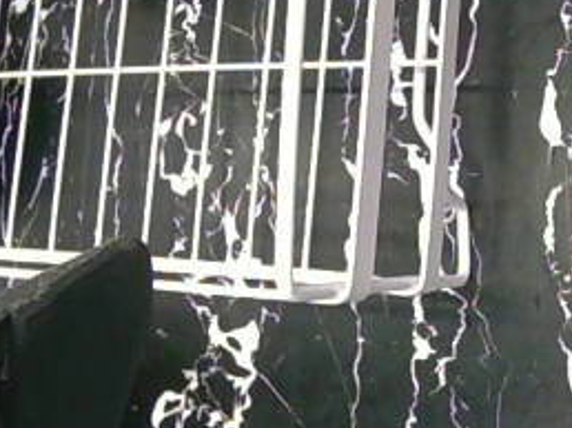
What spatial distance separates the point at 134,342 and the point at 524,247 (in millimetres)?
227

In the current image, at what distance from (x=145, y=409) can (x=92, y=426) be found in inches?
12.45

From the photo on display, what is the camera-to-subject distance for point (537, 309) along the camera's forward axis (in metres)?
0.337

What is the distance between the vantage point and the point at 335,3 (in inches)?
15.50

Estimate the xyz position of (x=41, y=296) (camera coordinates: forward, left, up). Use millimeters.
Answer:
(116, 30, -10)

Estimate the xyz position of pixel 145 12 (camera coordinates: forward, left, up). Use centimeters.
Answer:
(45.3, 7.0, 10.2)

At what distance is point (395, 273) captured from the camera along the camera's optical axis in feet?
1.217

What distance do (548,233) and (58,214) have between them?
10.17 inches

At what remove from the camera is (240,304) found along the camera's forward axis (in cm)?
41.3

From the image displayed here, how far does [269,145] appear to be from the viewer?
40.9 centimetres

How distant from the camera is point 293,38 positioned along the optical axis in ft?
0.798

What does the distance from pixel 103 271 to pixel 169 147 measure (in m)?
0.310

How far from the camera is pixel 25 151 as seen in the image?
1.611 feet

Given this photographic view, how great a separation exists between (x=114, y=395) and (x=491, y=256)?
0.236 m

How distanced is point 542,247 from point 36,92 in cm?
28.8

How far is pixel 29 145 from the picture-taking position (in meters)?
0.490

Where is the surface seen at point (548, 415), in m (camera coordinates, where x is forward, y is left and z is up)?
(0.333, -0.102, -0.079)

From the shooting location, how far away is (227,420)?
0.413m
